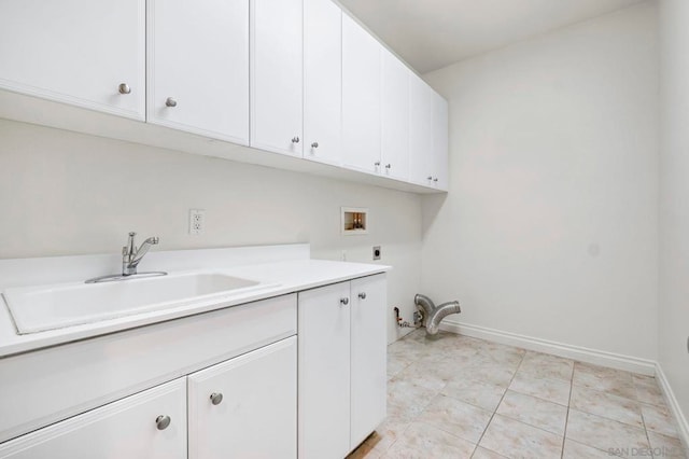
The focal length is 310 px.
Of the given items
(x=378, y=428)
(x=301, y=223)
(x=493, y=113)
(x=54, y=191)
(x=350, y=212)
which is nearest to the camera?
(x=54, y=191)

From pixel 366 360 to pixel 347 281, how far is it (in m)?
0.40

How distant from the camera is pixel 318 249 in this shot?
2.04m

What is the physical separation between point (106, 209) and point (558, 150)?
298 cm

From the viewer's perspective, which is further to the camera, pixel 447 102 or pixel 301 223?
pixel 447 102

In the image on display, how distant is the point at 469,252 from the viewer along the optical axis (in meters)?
2.93

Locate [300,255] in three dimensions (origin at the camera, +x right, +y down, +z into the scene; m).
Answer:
(-0.27, 0.16, 1.89)

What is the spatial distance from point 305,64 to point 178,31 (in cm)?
58

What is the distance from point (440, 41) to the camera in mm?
2600

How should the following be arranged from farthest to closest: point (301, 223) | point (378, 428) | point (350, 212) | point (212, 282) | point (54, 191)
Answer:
point (350, 212)
point (301, 223)
point (378, 428)
point (212, 282)
point (54, 191)

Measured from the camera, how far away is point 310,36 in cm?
146

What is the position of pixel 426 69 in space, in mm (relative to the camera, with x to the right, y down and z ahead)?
(830, -1611, 3113)

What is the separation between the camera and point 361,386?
1386 mm

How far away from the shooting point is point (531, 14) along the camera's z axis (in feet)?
7.51

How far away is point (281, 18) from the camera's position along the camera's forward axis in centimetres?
132

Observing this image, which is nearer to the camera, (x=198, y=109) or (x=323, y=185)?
(x=198, y=109)

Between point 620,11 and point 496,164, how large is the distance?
1.29 metres

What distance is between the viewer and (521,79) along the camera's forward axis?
8.68ft

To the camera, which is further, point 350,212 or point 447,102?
point 447,102

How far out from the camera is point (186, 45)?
1.03m

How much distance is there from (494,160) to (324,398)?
8.14 feet

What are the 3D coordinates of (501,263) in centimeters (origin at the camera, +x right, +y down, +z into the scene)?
(140, 30, 276)

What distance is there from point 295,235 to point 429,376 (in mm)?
1347
